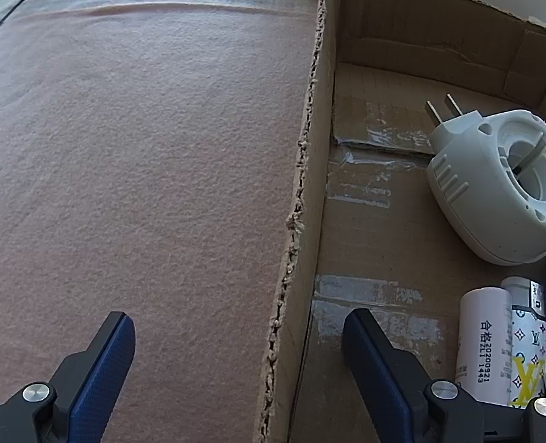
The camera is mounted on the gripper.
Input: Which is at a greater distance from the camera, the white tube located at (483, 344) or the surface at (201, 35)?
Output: the surface at (201, 35)
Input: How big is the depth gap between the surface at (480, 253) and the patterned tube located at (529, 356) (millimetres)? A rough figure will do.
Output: 26 millimetres
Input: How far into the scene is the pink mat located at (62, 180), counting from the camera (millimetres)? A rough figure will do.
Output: 168 millimetres
